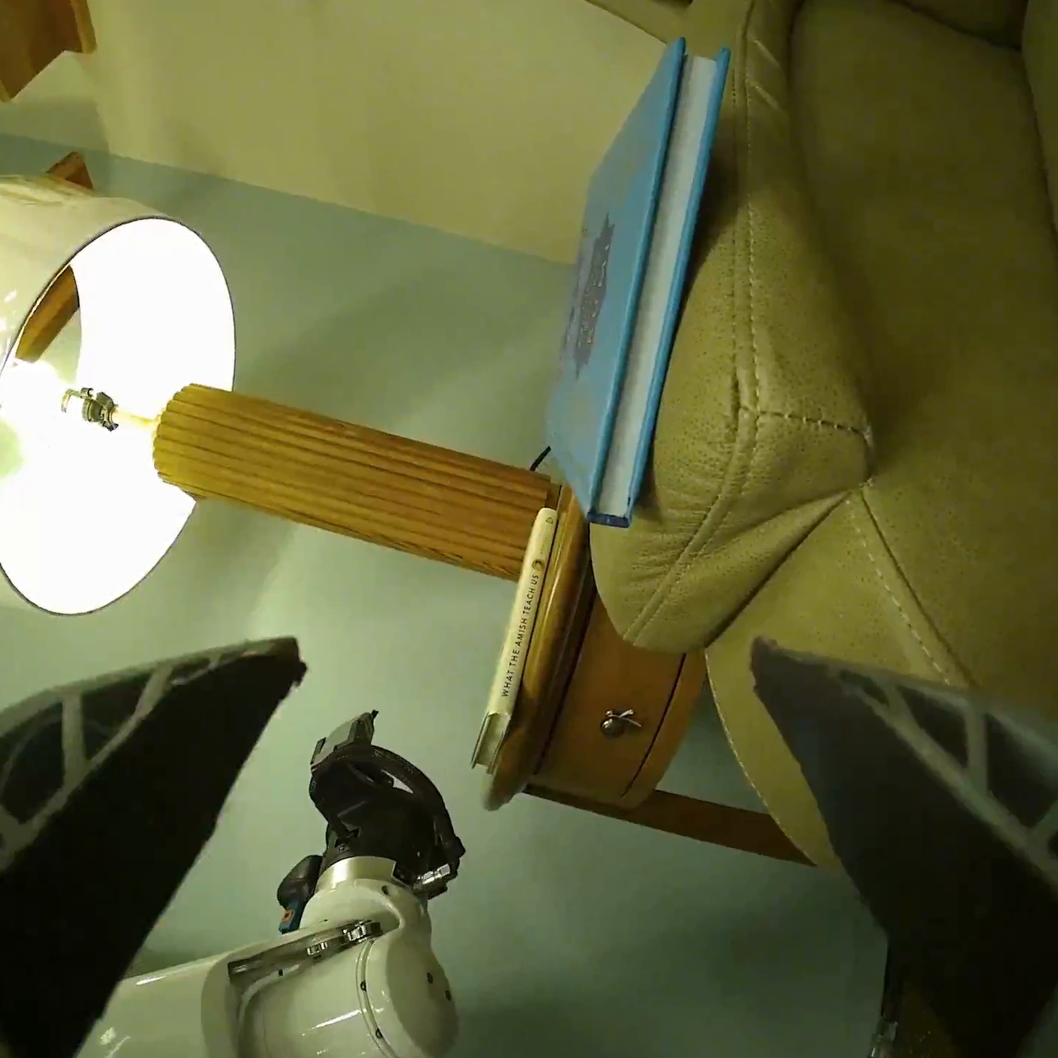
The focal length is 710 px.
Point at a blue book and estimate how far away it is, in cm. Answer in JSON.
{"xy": [646, 187], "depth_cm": 23.2}
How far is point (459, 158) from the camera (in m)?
1.349
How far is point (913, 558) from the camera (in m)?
0.191
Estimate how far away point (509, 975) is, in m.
0.832
